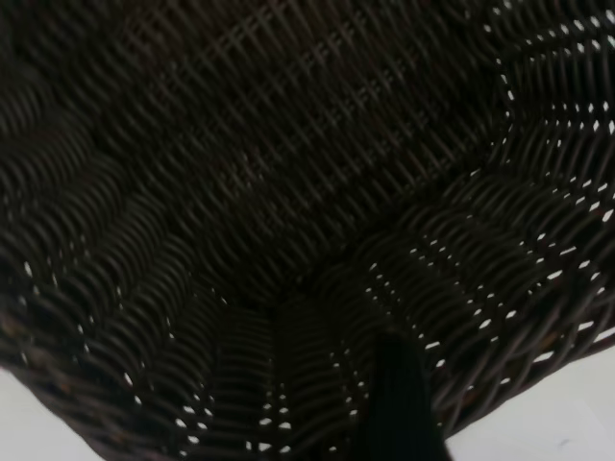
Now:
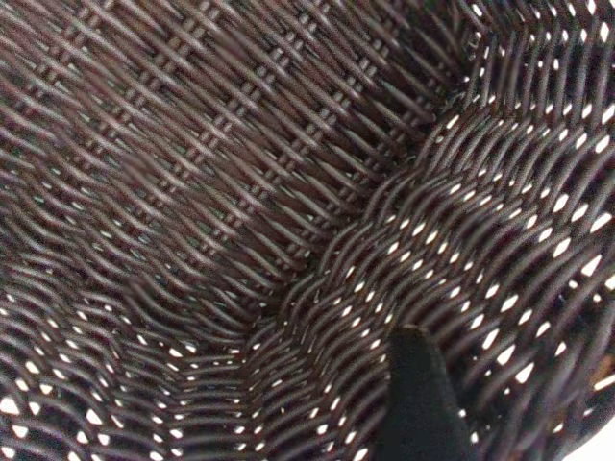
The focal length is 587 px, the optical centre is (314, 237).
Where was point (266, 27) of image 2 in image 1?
[344, 80]
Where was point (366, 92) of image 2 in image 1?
[407, 146]
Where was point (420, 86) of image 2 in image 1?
[450, 151]
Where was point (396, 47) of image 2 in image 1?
[438, 117]
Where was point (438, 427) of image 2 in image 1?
on the gripper
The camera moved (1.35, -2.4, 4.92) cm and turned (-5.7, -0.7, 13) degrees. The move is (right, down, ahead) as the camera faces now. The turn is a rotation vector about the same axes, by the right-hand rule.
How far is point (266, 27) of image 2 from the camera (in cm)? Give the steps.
Same point in image 1: (344, 80)
Lens distortion: small
With the camera's turn undone = (344, 80) rotated by (5.7, 0.7, -13) degrees = (308, 12)
Shift in x = 308 - 266 = 42 px
Pixels from centre = 308 - 314 = -6 px
Depth = (focal length * move right - pixels from centre * move ahead) / shift = (587 * 1.35 - (-6) * 4.92) / 42 = (792.45 - (-29.52)) / 42 = 821.97 / 42 = 19.6 cm
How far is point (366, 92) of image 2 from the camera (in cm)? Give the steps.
Same point in image 1: (407, 146)
Lens distortion: small
With the camera's turn undone = (407, 146) rotated by (5.7, 0.7, -13) degrees = (386, 65)
Shift in y = 65 - 92 = -27 px
Pixels from centre = 65 - 237 = -172 px
Depth = (focal length * move down - pixels from centre * move ahead) / shift = (587 * (-2.4) - (-172) * 4.92) / (-27) = (-1408.8 - (-846.24)) / (-27) = -562.56 / (-27) = 20.8 cm
